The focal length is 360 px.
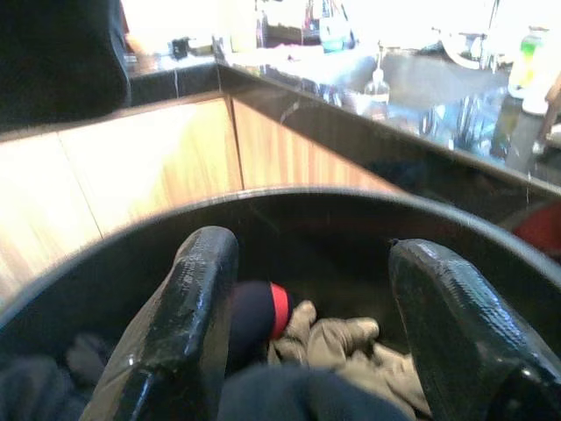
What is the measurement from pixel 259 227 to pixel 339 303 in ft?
0.328

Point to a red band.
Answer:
[280, 310]

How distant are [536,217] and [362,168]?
324mm

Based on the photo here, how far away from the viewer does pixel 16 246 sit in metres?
1.082

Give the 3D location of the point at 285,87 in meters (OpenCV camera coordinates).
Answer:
(0.004, -0.293, 0.845)

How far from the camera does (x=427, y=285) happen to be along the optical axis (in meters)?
0.078

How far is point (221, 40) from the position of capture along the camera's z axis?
3.893ft

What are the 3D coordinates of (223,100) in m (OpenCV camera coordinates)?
(-0.204, -0.373, 1.203)

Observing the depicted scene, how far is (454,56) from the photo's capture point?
1006mm

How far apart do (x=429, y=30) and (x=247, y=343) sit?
3.749ft

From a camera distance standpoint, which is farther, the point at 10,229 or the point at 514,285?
the point at 10,229

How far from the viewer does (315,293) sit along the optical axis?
322mm

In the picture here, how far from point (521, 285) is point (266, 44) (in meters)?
1.392

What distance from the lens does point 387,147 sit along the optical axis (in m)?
0.591

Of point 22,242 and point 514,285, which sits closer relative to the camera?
point 514,285

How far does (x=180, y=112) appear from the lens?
1153 millimetres

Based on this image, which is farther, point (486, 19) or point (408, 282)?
point (486, 19)

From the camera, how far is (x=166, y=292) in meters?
0.066
